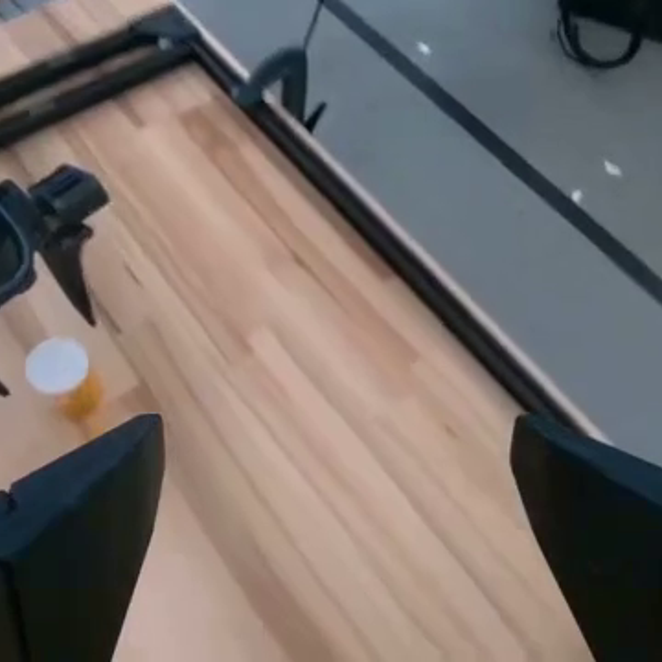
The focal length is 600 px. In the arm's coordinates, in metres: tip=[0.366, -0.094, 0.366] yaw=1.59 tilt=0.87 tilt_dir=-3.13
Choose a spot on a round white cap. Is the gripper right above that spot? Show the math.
Round white cap: at (56, 365)
Spot straight below the gripper: (298, 608)
Error right in the image ≈ -0.180 m
Error up in the image ≈ 0.157 m
Image right, in the arm's axes = (cos(yaw), sin(yaw)) = (cos(1.59), sin(1.59)) = (-0.019, 1.000)
Image up, in the arm's axes = (-sin(yaw), cos(yaw)) = (-1.000, -0.019)
Move = error right · image right + error up · image up = -0.180 · (-0.019, 1.000) + 0.157 · (-1.000, -0.019) = (-0.154, -0.183) m
New position = tip + move = (0.366, -0.094) + (-0.154, -0.183) = (0.212, -0.277) m
Distance to move = √((-0.154)² + (-0.183)²) = 0.239 m
Lined up (within 0.02 m)? 0.239 ≥ 0.02, so no
